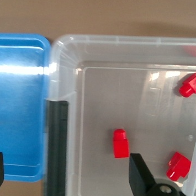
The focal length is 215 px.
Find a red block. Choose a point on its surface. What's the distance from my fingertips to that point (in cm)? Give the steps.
Where the fingertips would meet: at (66, 165), depth ≈ 16.4 cm
Red block: at (120, 143), depth ≈ 45.5 cm
Ahead = object depth − fingertip depth = 45.5 − 16.4 = 29.1 cm
Right of the fingertips ≈ 9.8 cm
Down from the fingertips ≈ 6.4 cm
Total distance = √(ahead² + right² + down²) = √(29.1² + 9.8² + 6.4²) = 31.4 cm
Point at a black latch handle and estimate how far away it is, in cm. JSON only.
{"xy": [57, 154], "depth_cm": 33.0}
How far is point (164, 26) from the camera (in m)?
0.48
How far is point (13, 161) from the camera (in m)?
0.51
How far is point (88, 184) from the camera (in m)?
0.50
